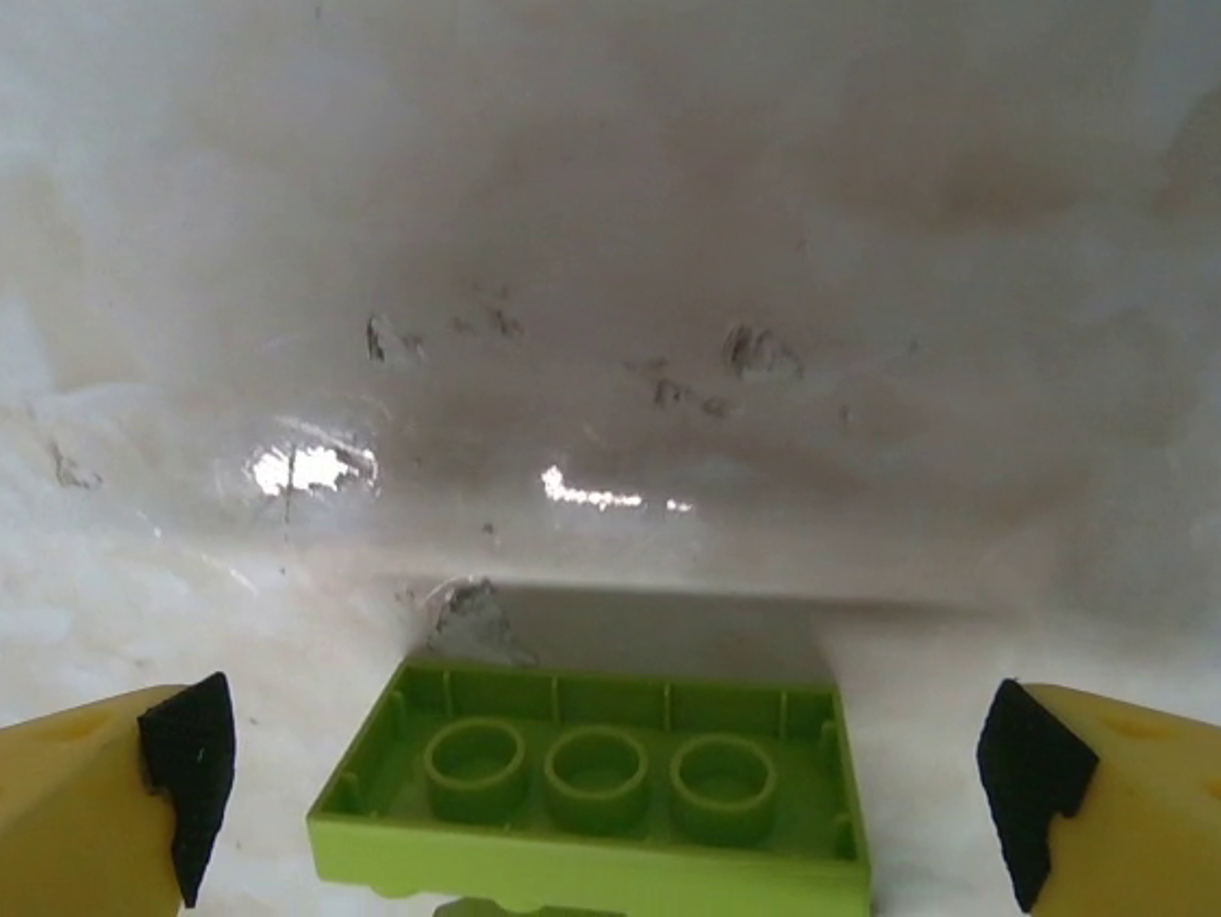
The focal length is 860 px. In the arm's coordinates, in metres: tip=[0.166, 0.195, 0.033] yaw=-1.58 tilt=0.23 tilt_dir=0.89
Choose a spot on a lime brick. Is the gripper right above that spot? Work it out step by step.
Lime brick: pixel (598, 798)
Going straight down, the gripper lands at: (636, 602)
Gap right in the picture ≈ -0.001 m
Gap up in the picture ≈ -0.013 m
Picture right, in the arm's axes = (cos(yaw), sin(yaw)) = (cos(-1.58), sin(-1.58)) = (-0.009, -1.000)
Picture up, in the arm's axes = (-sin(yaw), cos(yaw)) = (1.000, -0.009)
Move = gap right · picture right + gap up · picture up = -0.001 · (-0.009, -1.000) + (-0.013) · (1.000, -0.009) = (-0.013, 0.001) m
New position = tip + move = (0.166, 0.195) + (-0.013, 0.001) = (0.153, 0.196) m
Length of the move = √((-0.013)² + 0.001²) = 0.013 m
Lined up (within 0.02 m)? 0.013 < 0.02, so yes
